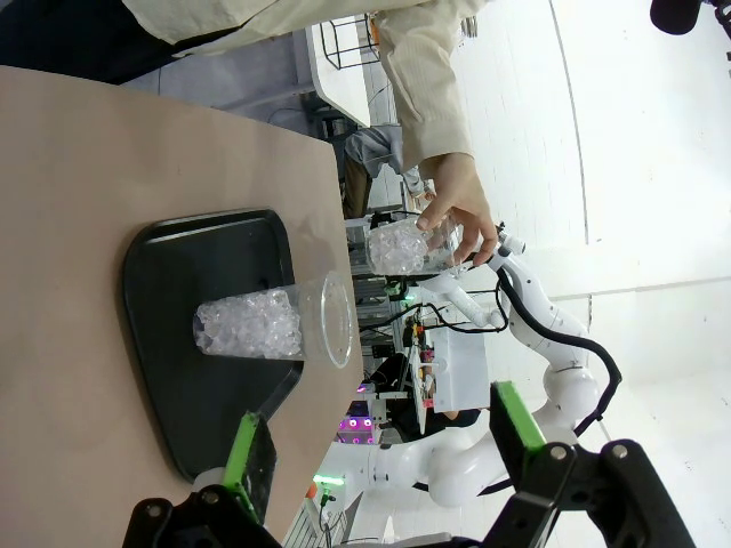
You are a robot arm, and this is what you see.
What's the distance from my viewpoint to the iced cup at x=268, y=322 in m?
0.36 m
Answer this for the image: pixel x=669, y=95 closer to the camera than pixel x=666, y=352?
yes
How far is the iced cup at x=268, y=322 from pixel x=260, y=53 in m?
2.57 m
